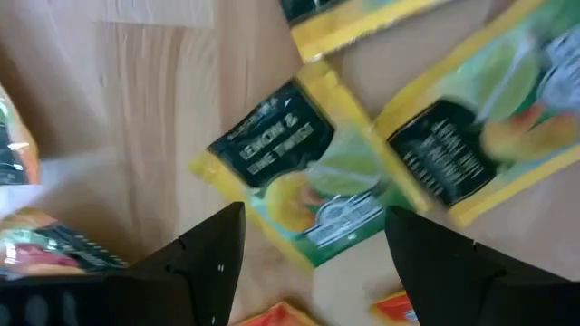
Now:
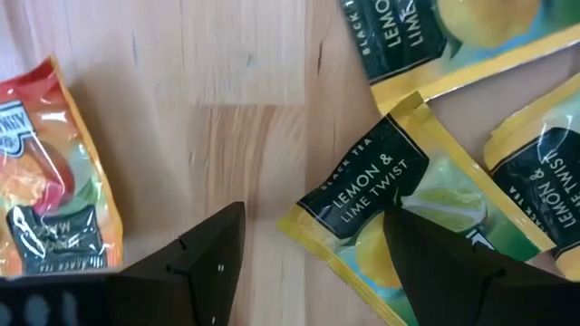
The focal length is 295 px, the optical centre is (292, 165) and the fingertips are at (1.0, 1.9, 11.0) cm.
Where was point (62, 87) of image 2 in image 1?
out of view
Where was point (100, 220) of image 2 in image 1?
[11, 141]
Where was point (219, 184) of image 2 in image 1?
[135, 107]
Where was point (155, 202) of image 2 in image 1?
[70, 124]
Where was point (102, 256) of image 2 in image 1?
[19, 174]
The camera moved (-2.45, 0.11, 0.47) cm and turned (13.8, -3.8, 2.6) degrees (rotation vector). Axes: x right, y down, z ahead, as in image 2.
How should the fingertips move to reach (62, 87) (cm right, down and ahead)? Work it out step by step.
In image 1: out of view, so can't triangulate
Depth ≈ 9.5 cm
Right of the camera ≈ -7.5 cm
Down from the camera ≈ -2.6 cm
From the fingertips = (right, down, depth) − fingertips = (-7.5, -2.6, 9.5) − (1.0, 1.9, 11.0) = (-8.5, -4.5, -1.5) cm
Between the fingers? no
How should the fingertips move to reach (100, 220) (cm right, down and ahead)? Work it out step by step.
In image 1: (11, 141)
Lens distortion: small
With the camera's turn undone = (11, 141) rotated by (-13.8, 3.8, -2.6) degrees = (43, 224)
Shift in x = 43 − 100 = -57 px
Pixels from centre = 43 − 292 = -249 px
Depth = (focal length × move right − pixels from centre × move ahead) ÷ shift = (295 × (-2.45) − (-249) × 0.47) ÷ (-57) = (-722.75 − (-117.03)) ÷ (-57) = -605.72 ÷ (-57) = 10.6 cm
Right of the camera = (x − centre x) × depth ÷ focal length = (100 − 292) × 10.6 ÷ 295 = -6.9 cm
Down from the camera = (y − centre y) × depth ÷ focal length = (220 − 165) × 10.6 ÷ 295 = 2.0 cm
From the fingertips = (right, down, depth) − fingertips = (-6.9, 2.0, 10.6) − (1.0, 1.9, 11.0) = (-7.9, 0.1, -0.4) cm
Between the fingers? no
